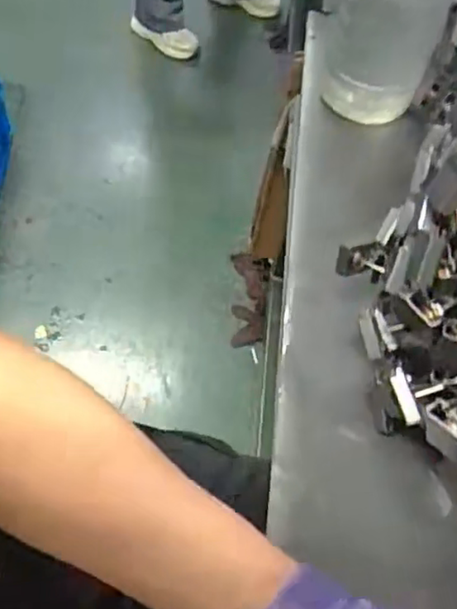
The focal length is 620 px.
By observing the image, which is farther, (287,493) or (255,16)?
(255,16)

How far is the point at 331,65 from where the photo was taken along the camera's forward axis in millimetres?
636

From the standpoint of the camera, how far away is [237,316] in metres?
1.398

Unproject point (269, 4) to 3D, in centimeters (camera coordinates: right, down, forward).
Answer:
(12.4, -92.7, 190.3)

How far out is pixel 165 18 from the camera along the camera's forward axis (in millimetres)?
1844

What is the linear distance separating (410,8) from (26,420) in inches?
19.75

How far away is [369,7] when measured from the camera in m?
0.583

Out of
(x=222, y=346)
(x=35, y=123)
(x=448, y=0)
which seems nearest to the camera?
(x=448, y=0)

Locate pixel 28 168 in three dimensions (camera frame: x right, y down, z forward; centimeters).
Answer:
(-51.5, -34.7, 155.9)

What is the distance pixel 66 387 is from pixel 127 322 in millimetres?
1119

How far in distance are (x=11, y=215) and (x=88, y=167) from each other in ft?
0.769

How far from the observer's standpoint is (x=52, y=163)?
1.578 metres

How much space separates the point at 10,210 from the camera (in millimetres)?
1498

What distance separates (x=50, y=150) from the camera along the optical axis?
158.0 centimetres

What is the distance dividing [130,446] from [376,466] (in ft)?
0.726

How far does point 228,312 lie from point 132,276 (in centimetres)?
25.3

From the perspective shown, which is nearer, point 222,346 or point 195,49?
point 222,346

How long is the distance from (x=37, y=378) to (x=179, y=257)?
120.5cm

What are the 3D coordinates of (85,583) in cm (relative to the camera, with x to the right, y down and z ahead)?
(-11.9, 22.9, 51.3)

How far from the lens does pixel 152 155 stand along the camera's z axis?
1.591 metres

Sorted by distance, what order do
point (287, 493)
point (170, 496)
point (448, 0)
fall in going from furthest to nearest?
point (448, 0) → point (287, 493) → point (170, 496)

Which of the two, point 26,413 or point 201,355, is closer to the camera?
point 26,413

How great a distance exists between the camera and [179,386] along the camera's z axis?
4.473 ft
